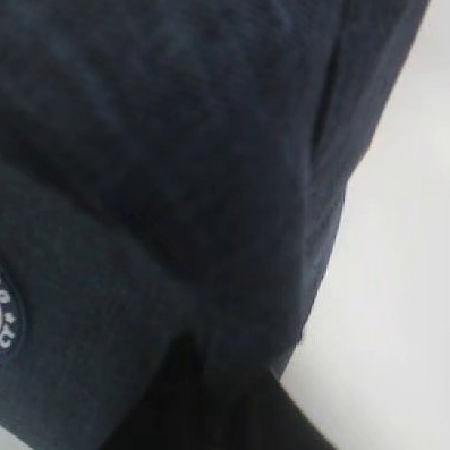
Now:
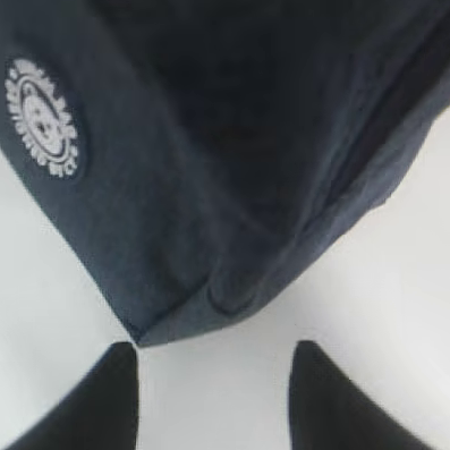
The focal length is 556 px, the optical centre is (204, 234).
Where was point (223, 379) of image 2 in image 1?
out of view
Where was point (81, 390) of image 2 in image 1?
on the gripper
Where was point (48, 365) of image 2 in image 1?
out of view
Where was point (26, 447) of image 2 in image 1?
on the gripper
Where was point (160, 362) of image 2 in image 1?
out of view
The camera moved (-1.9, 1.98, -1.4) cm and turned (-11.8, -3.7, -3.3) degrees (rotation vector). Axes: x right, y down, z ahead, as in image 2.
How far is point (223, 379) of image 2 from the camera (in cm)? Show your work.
Same point in image 1: out of view, so can't triangulate
Depth by eye ~ 21.2 cm
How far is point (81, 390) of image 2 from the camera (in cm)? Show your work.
Same point in image 1: it moves with the camera, so can't triangulate
Depth by eye ~ 9.5 cm
